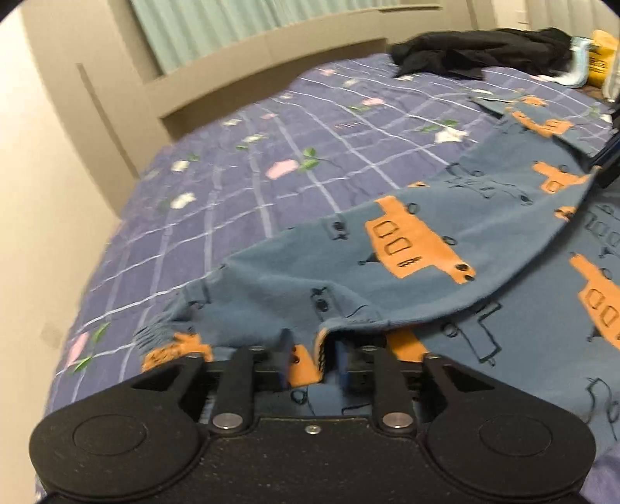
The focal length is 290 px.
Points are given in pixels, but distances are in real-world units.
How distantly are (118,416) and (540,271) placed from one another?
20.8 cm

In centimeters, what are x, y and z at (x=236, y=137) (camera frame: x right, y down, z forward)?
(-17.1, -29.2, 59.8)

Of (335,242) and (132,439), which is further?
(335,242)

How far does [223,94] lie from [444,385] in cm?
174.4

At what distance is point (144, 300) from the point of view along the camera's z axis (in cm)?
25.0

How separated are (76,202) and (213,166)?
4.154 feet

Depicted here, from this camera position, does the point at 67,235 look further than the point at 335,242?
Yes

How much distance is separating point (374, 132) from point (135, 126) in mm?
1454

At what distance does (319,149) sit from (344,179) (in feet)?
0.37

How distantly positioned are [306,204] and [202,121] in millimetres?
1568

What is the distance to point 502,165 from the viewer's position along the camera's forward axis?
219mm

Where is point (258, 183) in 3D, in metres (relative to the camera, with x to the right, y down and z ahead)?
(-0.068, -0.107, 0.357)

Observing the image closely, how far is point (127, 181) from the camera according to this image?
1.39 metres

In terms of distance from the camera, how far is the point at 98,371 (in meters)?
0.19

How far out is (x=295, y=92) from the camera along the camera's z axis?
856 millimetres

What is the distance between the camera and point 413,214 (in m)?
0.20

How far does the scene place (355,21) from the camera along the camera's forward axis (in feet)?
3.79

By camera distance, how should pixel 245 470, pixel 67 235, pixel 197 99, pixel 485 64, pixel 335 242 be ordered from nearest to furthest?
pixel 245 470
pixel 335 242
pixel 485 64
pixel 67 235
pixel 197 99

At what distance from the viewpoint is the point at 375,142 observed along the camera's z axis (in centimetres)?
34.9

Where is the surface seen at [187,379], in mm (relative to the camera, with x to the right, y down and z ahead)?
(-37, 34, 77)

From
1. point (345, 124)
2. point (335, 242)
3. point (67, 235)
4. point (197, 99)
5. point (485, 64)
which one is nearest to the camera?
point (335, 242)

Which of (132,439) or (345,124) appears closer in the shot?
(132,439)

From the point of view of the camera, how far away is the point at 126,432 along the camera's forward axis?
0.154 ft
